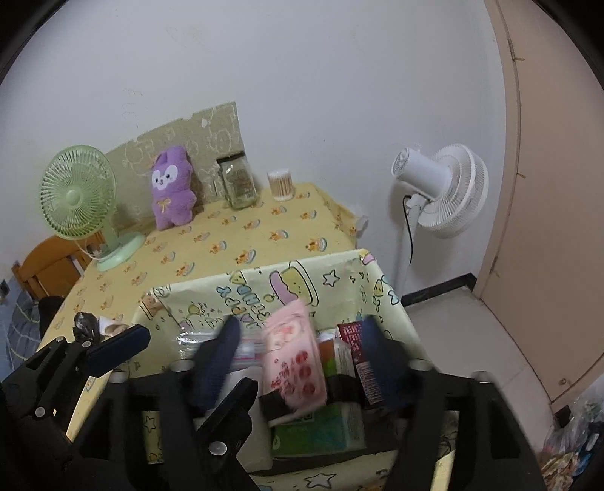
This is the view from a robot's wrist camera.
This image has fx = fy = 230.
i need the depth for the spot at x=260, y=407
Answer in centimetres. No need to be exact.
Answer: Its depth is about 12 centimetres.
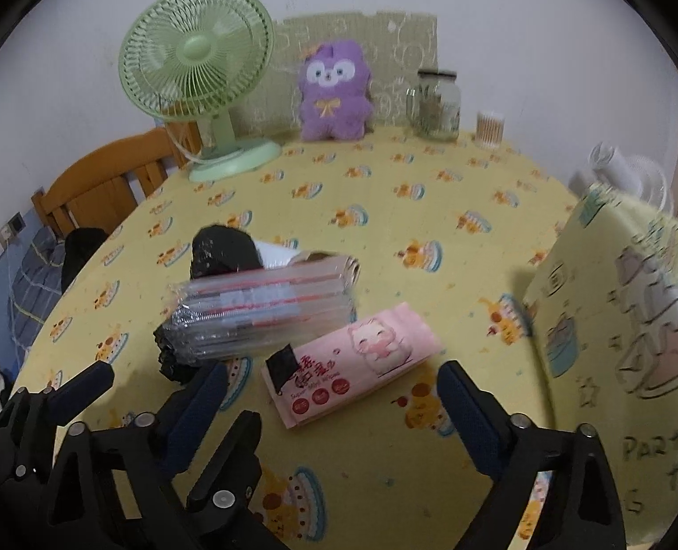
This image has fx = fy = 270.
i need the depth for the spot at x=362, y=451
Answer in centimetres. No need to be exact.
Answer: Its depth is about 11 centimetres.
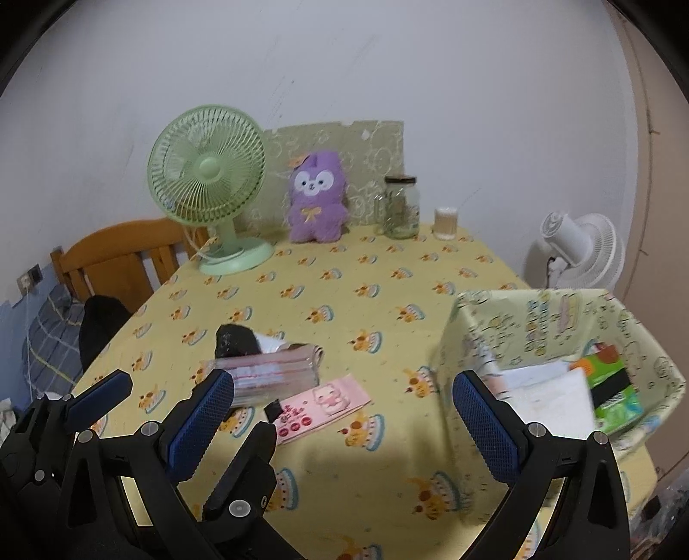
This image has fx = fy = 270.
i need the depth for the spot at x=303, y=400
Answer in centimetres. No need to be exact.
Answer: Its depth is about 22 centimetres.
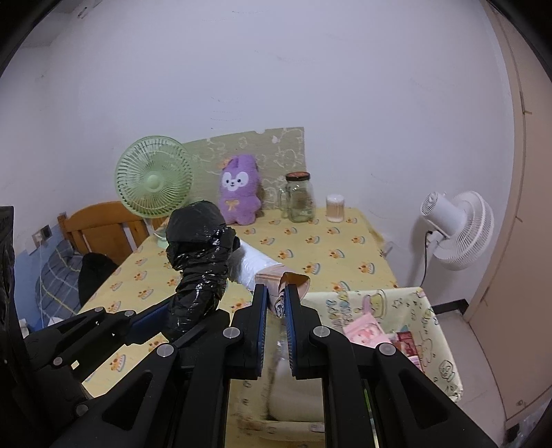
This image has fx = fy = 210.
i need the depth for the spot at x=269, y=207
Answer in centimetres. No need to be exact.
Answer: Its depth is about 75 centimetres.
